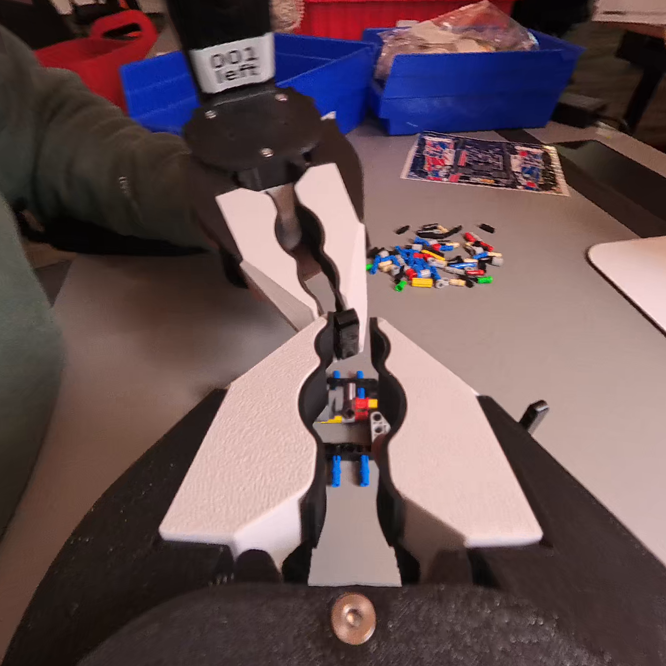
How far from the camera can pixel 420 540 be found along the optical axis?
6.8cm

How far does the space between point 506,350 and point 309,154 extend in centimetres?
19.1

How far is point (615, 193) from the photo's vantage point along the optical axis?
44.7cm

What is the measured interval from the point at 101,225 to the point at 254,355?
221mm

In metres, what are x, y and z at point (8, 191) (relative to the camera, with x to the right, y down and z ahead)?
(-0.276, -0.119, 0.350)

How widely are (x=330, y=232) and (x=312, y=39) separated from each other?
0.581 meters

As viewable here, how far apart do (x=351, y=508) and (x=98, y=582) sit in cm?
15.9

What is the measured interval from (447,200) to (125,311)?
357mm

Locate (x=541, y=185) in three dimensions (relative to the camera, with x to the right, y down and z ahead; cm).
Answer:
(26.3, -18.2, 46.7)

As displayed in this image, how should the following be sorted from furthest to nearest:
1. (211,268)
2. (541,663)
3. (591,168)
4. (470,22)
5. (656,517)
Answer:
(470,22) > (591,168) > (211,268) > (656,517) > (541,663)

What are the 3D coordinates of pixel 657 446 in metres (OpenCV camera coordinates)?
(0.198, 0.069, 0.214)

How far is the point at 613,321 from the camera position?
292 mm

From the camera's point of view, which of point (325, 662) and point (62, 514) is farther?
point (62, 514)

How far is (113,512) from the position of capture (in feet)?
0.221

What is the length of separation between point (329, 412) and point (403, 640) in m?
0.193

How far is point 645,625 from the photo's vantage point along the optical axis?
0.048 metres

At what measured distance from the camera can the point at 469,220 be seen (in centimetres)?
41.1

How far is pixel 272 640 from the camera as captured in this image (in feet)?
0.150

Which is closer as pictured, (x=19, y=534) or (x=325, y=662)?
(x=325, y=662)

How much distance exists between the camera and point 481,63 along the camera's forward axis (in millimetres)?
531

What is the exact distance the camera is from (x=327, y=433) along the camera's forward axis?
232 mm

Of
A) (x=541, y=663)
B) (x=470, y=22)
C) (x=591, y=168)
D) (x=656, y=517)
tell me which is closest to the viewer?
(x=541, y=663)
